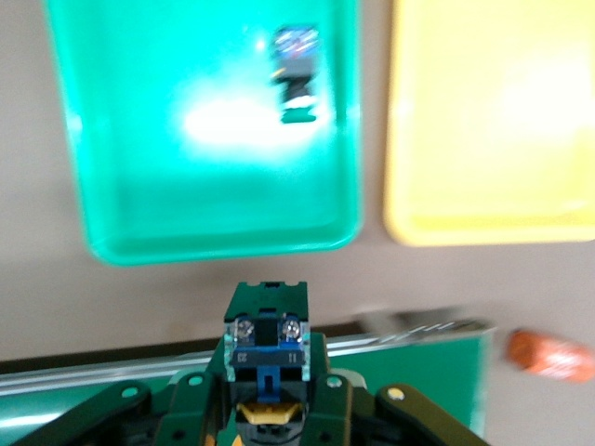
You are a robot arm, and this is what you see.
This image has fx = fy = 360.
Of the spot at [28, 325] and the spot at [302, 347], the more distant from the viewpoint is the spot at [28, 325].
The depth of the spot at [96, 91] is 31.3cm.
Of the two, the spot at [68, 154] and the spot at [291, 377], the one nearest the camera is the spot at [291, 377].
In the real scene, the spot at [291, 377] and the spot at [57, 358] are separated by 35.6cm, point to point.
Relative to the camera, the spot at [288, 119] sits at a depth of 33.5cm.
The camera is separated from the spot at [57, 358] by 36.3cm.
